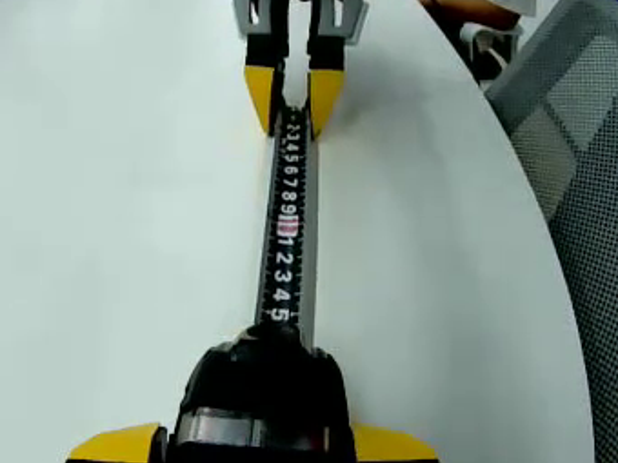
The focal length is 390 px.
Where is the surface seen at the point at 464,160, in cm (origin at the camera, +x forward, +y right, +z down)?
(26.3, 11.4, -5.2)

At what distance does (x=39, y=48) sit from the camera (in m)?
0.381

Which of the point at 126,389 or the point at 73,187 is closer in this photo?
the point at 126,389

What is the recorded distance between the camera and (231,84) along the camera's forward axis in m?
0.303

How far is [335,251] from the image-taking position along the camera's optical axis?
20.9 centimetres

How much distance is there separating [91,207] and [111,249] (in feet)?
0.131

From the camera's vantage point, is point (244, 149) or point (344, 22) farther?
point (244, 149)

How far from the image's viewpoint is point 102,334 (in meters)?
0.168

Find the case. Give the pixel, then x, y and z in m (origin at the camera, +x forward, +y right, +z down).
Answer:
(259, 453), at (0.072, -0.010, 0.047)

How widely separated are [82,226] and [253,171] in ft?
0.373

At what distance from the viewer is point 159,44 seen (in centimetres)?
35.6

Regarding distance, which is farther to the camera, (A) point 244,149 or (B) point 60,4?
(B) point 60,4

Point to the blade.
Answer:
[288, 224]

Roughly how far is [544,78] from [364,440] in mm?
327

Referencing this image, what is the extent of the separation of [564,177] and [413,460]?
26.4cm

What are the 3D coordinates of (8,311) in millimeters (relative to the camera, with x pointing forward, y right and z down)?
(168, -171, 44)

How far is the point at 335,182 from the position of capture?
240 millimetres

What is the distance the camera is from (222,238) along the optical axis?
0.682ft

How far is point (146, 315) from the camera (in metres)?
0.177
